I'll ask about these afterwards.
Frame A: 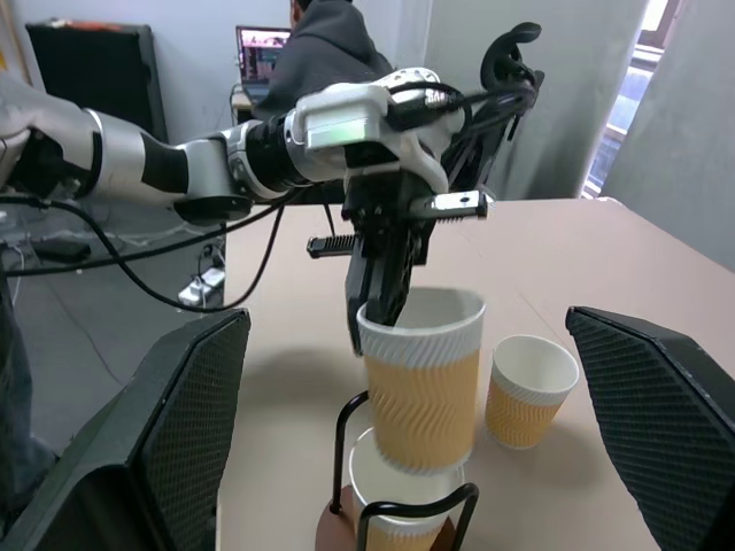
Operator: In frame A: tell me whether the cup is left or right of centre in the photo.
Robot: right
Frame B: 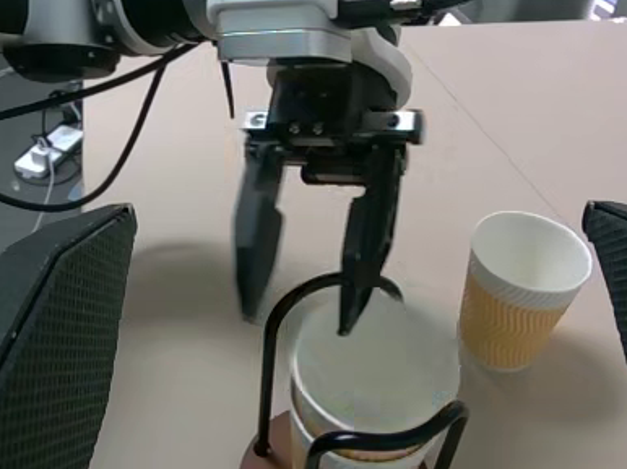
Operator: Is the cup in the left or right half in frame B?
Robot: right
